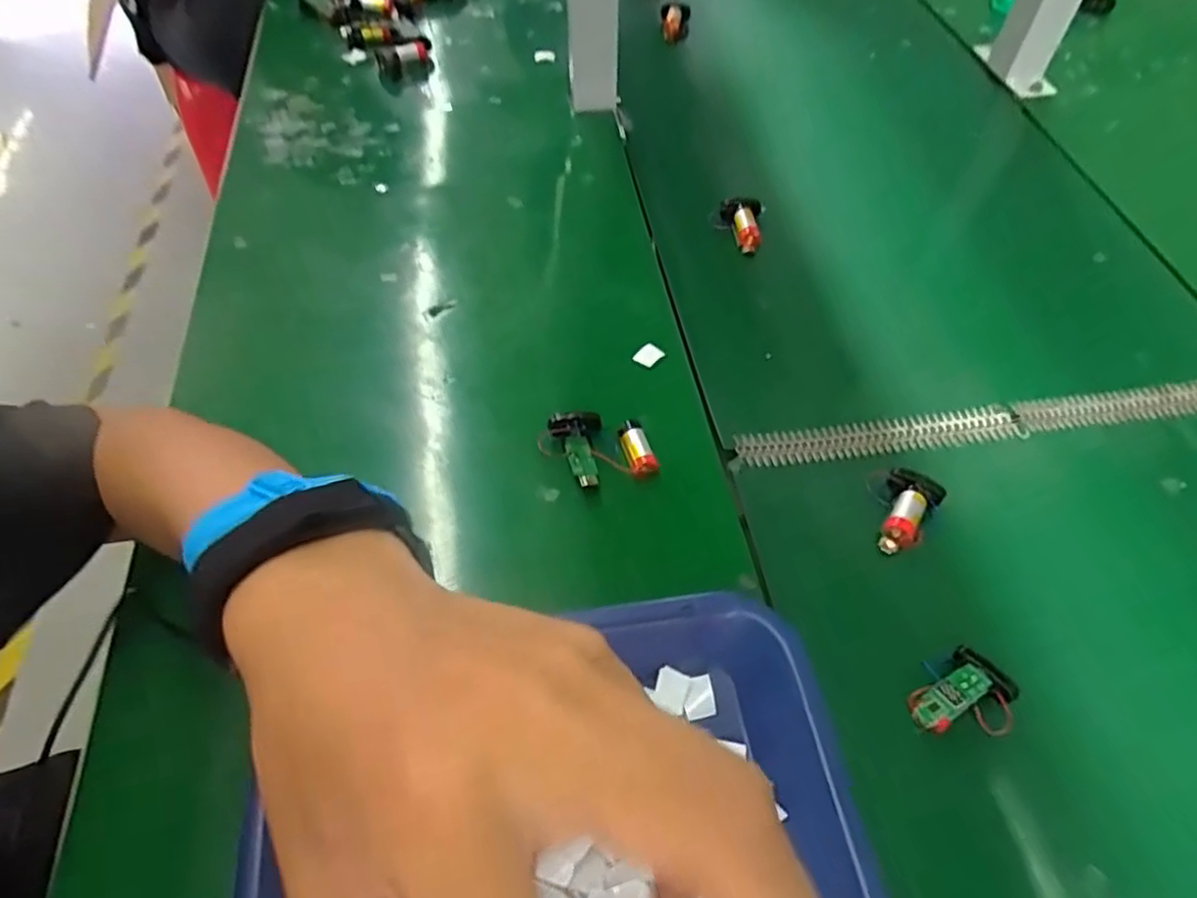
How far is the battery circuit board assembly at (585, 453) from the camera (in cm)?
42.9
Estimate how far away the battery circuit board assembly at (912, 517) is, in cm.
41.6
